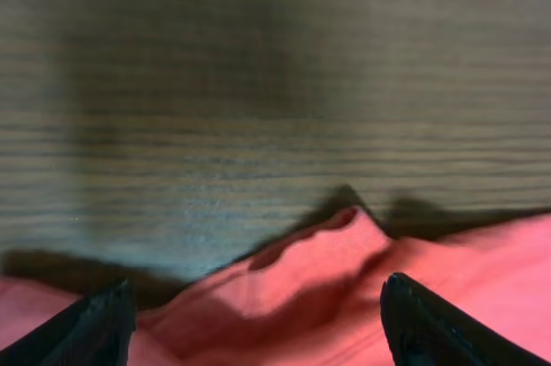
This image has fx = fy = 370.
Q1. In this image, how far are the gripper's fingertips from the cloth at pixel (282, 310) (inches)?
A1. 2.6 inches

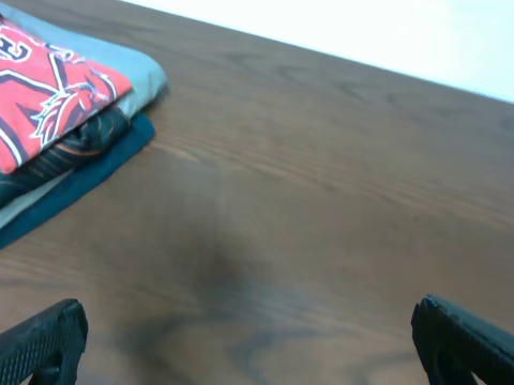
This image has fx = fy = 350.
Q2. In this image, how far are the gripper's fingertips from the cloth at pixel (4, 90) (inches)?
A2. 11.8 inches

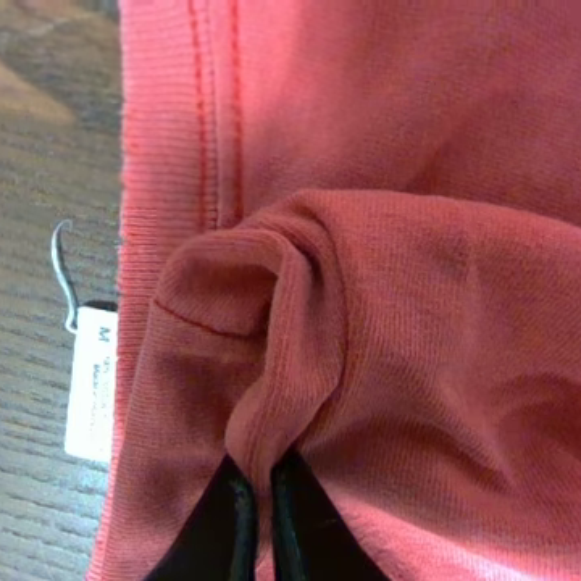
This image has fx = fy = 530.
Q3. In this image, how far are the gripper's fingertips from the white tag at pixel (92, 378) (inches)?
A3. 1.5 inches

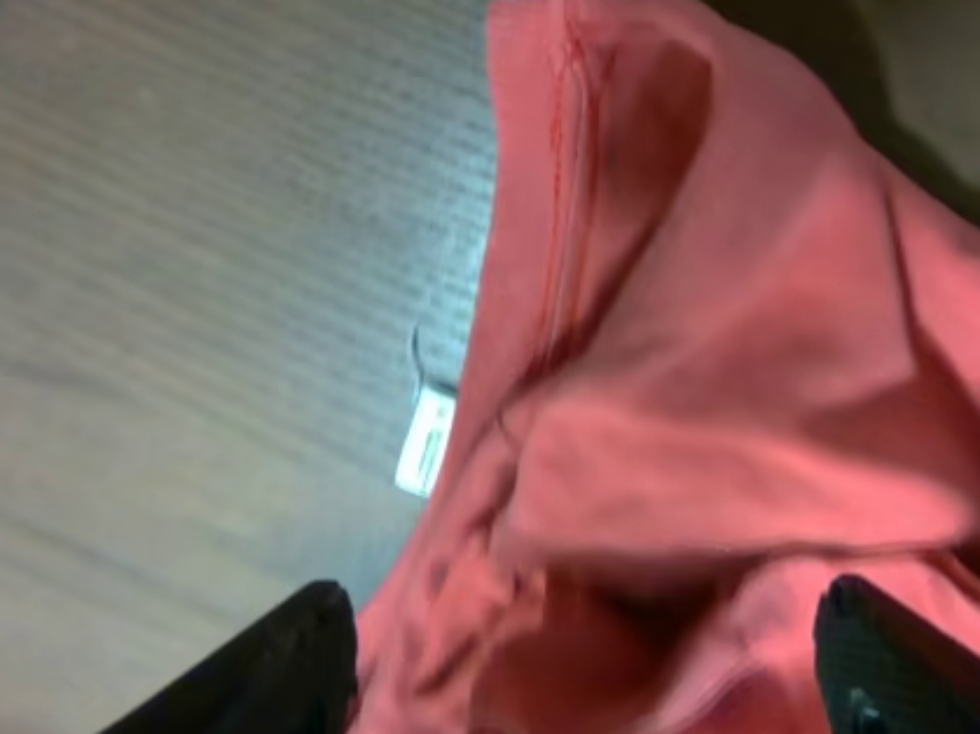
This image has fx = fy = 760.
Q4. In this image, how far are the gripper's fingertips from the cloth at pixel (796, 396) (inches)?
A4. 2.5 inches

